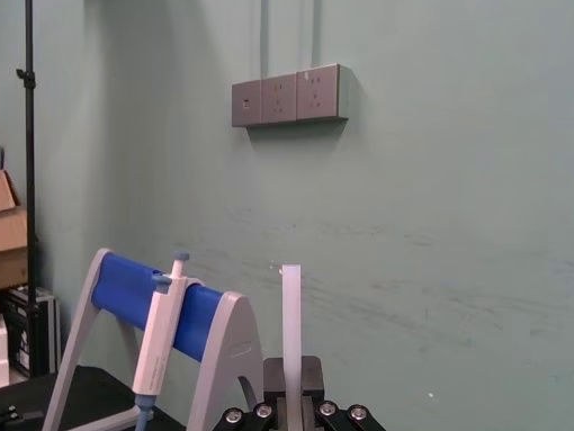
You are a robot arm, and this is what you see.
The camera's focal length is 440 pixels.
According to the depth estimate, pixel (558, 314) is five hundred seventy-three millimetres from the camera.
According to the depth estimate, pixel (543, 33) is five hundred seventy-one millimetres from the camera.
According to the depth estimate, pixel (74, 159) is one thousand four hundred seventy-six millimetres from the camera.
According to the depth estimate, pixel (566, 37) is five hundred fifty-five millimetres from the camera.
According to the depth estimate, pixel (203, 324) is four hundred forty-one millimetres from the camera.
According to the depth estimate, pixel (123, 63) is one thousand two hundred forty millimetres from the camera.
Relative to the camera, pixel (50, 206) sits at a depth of one thousand six hundred thirty-six millimetres.
